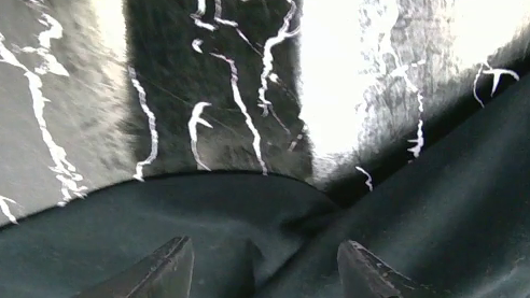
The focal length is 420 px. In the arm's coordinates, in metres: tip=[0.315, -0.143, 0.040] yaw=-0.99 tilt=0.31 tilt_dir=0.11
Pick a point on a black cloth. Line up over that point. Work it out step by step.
Black cloth: pixel (498, 220)
Where the gripper would land: (258, 211)
Error right in the image ≈ 0.076 m
Error up in the image ≈ 0.014 m (as if seen from straight overhead; perspective puts the point's pixel below the landing spot)
Image right, in the arm's axes = (cos(yaw), sin(yaw)) = (cos(-0.99), sin(-0.99)) = (0.549, -0.836)
Image up, in the arm's axes = (-sin(yaw), cos(yaw)) = (0.836, 0.549)
Move = error right × image right + error up × image up = 0.076 × (0.549, -0.836) + 0.014 × (0.836, 0.549) = (0.053, -0.056) m
New position = tip + move = (0.315, -0.143) + (0.053, -0.056) = (0.368, -0.199) m
Distance to move = √(0.053² + (-0.056)²) = 0.077 m
Lined up to begin with (within 0.02 m)? 0.077 ≥ 0.02, so no
